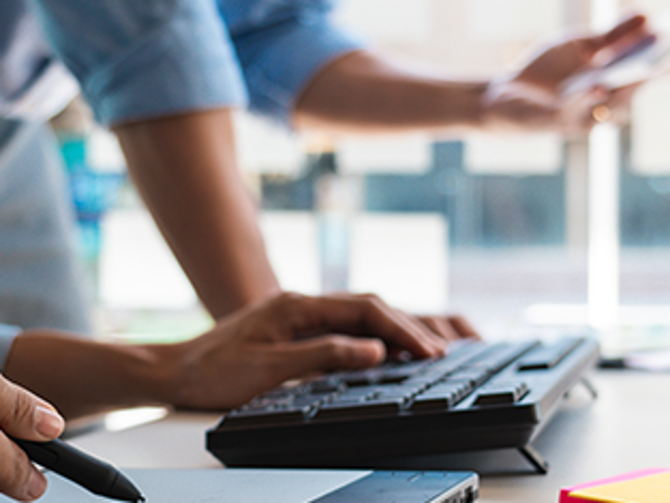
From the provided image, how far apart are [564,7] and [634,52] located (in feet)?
2.67

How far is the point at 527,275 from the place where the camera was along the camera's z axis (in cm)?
220

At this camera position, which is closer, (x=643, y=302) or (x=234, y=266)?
(x=234, y=266)

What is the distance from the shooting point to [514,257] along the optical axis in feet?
7.24

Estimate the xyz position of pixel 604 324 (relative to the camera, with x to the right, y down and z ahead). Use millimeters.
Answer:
(461, 124, 1941)

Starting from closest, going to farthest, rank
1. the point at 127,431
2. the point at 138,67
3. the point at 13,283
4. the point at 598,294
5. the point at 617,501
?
the point at 617,501 < the point at 127,431 < the point at 138,67 < the point at 13,283 < the point at 598,294

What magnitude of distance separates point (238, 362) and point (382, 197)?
1.45m

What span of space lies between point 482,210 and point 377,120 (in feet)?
2.89

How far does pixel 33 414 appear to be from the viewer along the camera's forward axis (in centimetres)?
44

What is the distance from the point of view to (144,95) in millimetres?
946

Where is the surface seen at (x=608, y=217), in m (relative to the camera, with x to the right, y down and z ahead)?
(0.50, -0.06, 2.05)

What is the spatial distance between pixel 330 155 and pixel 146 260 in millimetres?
409

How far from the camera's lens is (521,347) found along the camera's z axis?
83cm

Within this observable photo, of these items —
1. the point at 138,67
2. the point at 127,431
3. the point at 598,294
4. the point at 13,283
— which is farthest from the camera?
the point at 598,294

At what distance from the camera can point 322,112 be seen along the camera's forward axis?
138 cm

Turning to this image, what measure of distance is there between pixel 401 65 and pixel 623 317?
0.76 meters

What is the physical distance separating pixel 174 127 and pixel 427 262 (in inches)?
50.2

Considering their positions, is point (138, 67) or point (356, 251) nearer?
point (138, 67)

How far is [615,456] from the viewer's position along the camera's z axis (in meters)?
0.63

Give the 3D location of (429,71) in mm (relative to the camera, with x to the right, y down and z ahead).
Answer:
(119, -225, 1432)

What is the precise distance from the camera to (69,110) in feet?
7.58

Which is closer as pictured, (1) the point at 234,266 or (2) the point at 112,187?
(1) the point at 234,266

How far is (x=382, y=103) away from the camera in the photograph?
4.42 ft
